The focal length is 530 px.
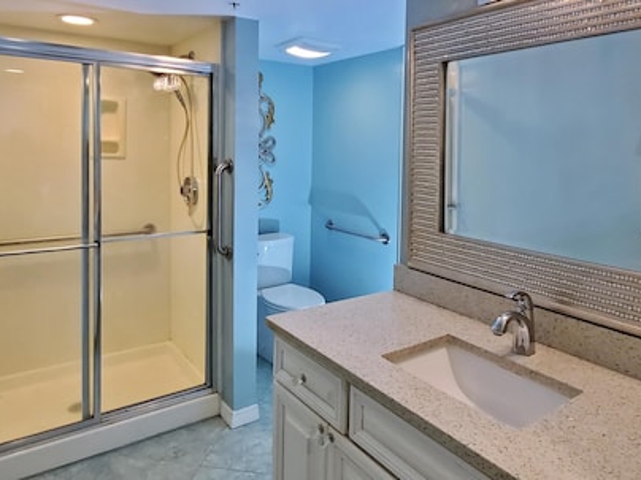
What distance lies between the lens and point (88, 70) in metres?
2.44

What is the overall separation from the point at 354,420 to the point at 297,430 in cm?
30

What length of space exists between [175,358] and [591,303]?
2.53 m

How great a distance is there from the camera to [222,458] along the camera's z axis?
8.02ft

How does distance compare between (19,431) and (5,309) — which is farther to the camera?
(5,309)

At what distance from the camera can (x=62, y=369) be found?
305cm

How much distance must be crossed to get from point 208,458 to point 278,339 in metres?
1.11

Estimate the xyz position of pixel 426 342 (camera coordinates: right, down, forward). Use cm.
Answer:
(29, 28, 146)

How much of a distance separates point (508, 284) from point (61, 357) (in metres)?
2.59

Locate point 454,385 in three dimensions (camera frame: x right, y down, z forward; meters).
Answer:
(0.37, 0.40, 1.46)

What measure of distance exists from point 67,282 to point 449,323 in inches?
90.9

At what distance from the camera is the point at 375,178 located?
3412 mm

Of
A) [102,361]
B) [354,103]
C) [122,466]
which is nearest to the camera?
[122,466]

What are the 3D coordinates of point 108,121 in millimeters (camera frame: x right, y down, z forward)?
(-1101, -621, 2825)

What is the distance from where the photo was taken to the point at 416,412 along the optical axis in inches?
42.6

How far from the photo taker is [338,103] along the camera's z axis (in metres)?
3.67

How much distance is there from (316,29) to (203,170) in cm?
92

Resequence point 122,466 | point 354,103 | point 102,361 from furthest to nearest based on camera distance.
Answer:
point 354,103 → point 102,361 → point 122,466

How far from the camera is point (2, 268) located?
2895 millimetres

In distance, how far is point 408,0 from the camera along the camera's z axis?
184 centimetres

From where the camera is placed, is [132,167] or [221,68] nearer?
[221,68]

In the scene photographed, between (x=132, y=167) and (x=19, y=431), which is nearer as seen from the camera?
(x=19, y=431)

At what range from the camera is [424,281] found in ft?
6.01
